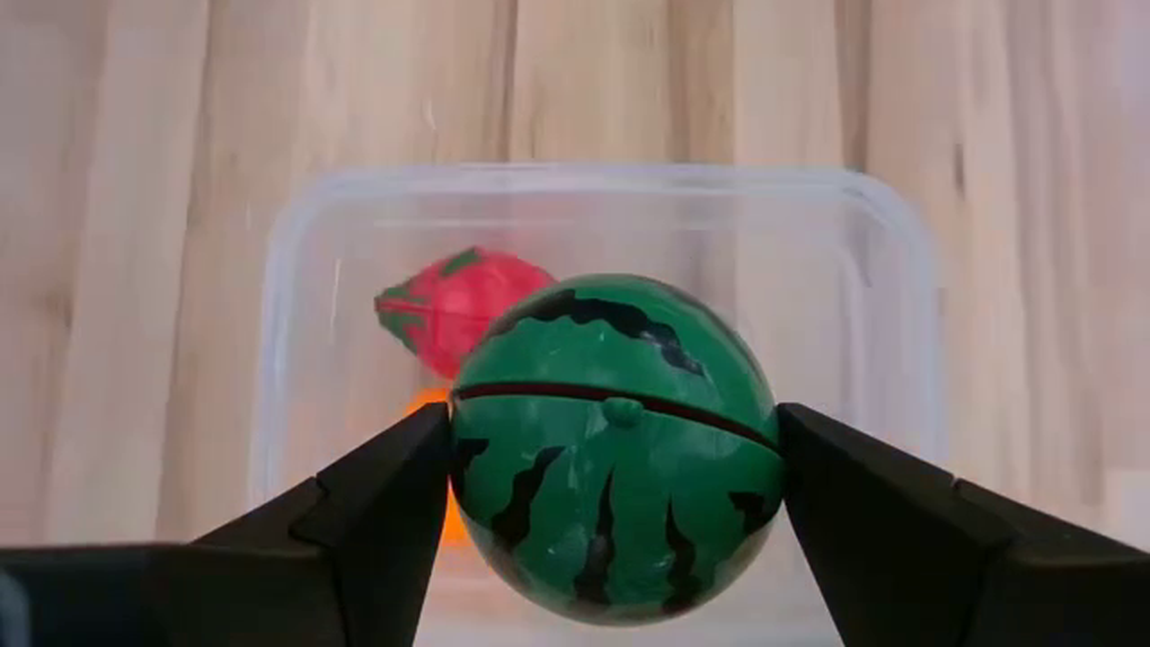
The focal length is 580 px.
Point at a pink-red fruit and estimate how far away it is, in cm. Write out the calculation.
Pixel: (460, 301)
Opposite edges: (406, 345), (505, 251)
Size in pixels = √((505 - 406)² + (345 - 251)²) = 137 px
Physical size ≈ 4.3 cm
Distance = focal length · physical size / size in pixels = 580 · 4.3 / 137 = 18.2 cm
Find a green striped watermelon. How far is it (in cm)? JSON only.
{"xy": [617, 441], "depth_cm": 8.3}
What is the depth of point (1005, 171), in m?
0.24
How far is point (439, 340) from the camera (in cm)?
18.3
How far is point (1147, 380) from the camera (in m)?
0.22
